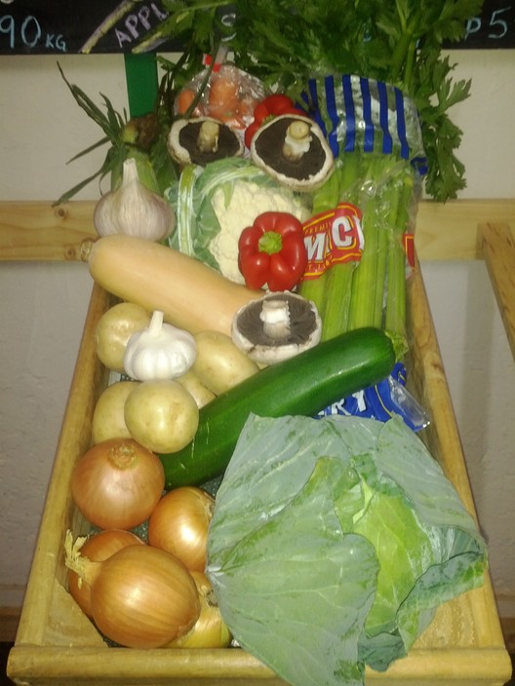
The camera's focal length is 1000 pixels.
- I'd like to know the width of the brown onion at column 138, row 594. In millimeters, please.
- 85 mm.
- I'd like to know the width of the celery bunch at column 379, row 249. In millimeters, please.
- 108 mm.
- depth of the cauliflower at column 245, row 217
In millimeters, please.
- 1116 mm.
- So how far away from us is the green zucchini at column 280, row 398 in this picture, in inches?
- 36.9 in.
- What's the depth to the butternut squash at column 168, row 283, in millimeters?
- 1053 mm.
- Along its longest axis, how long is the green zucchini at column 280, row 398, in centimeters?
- 24.4 cm.
